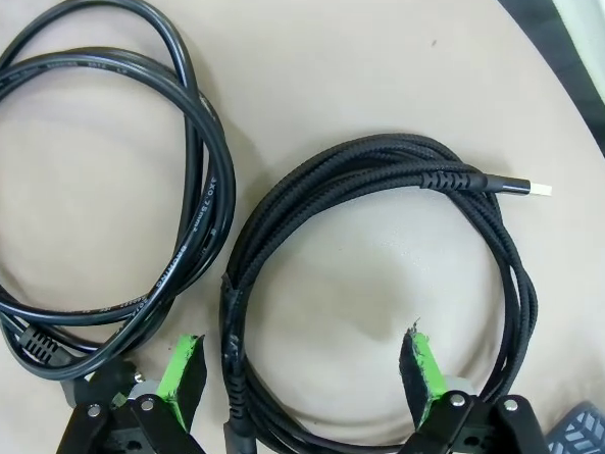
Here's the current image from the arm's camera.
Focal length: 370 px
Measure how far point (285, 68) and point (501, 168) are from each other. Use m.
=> 0.107 m.
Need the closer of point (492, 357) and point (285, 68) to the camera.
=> Point (285, 68).
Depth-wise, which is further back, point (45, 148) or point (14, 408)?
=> Point (14, 408).
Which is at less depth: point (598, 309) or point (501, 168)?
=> Point (501, 168).
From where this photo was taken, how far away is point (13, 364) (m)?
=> 0.155 m.
